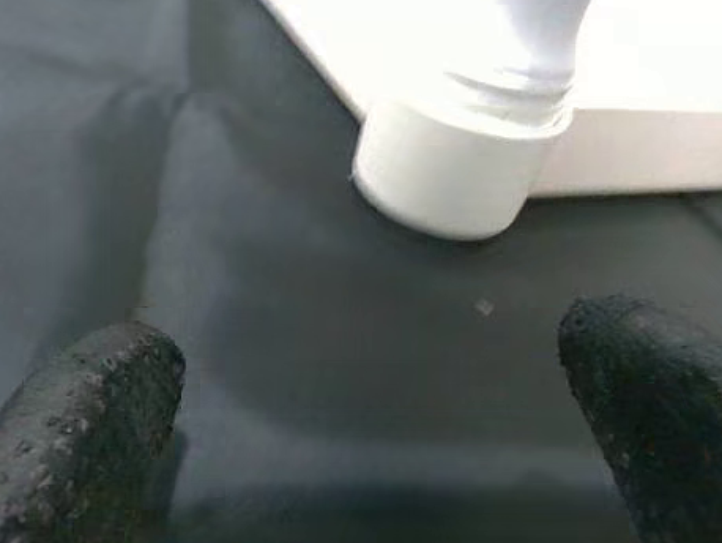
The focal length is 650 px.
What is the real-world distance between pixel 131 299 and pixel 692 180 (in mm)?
226

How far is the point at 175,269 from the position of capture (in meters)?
0.157

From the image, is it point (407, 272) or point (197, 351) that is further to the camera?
point (407, 272)

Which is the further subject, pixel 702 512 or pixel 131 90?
pixel 131 90

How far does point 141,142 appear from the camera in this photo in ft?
0.631

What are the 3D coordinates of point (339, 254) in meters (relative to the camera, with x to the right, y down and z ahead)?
(-0.006, -0.005, 0.181)

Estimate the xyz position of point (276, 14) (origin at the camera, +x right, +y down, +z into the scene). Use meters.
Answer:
(-0.040, -0.121, 0.300)

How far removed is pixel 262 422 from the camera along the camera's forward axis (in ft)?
0.432

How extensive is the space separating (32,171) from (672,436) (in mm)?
162

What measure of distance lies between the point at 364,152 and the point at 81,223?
0.298ft

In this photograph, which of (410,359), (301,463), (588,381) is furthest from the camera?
(410,359)

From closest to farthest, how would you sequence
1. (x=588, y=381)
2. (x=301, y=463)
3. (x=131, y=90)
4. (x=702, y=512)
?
(x=702, y=512) → (x=588, y=381) → (x=301, y=463) → (x=131, y=90)

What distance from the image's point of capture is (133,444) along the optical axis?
76 millimetres

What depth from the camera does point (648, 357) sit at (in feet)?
0.269

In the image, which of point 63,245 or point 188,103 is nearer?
point 63,245

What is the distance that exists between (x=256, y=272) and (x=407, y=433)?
2.27 inches

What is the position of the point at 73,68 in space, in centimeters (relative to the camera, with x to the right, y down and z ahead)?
(-9.8, -6.9, 21.3)

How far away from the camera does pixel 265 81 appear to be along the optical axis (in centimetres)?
24.9

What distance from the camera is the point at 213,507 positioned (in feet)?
0.379

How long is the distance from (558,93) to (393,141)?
0.049 m

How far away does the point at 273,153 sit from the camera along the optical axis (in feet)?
0.692

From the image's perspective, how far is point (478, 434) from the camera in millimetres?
146

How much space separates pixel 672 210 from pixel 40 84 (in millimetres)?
236
